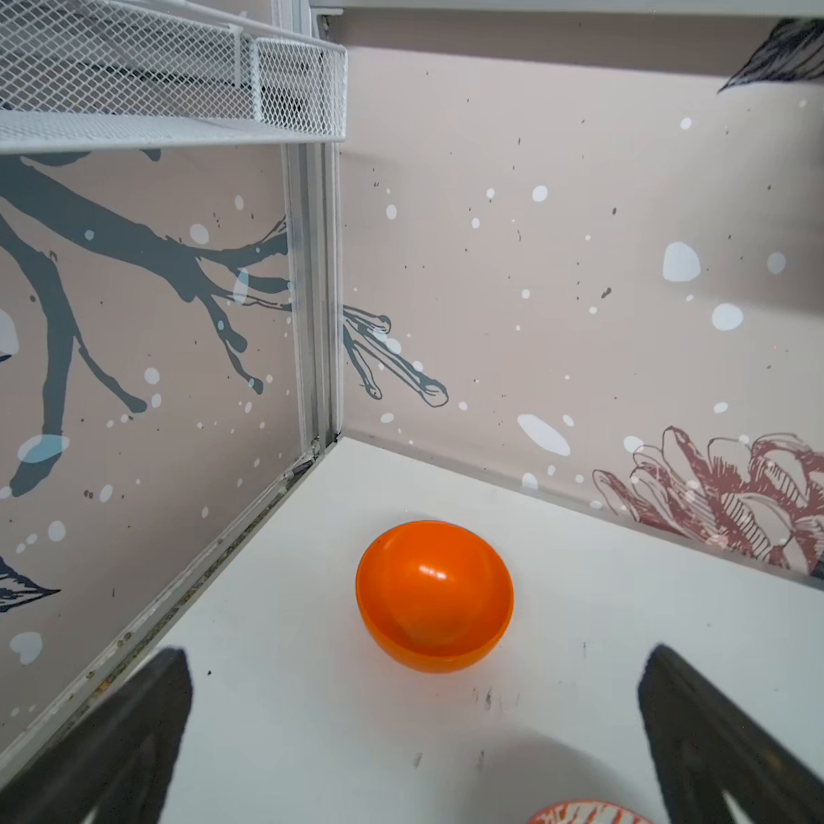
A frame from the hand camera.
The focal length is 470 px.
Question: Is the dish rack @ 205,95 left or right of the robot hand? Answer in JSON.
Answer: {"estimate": "left"}

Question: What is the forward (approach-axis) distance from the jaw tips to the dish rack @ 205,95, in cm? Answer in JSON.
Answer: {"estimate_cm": 29.1}

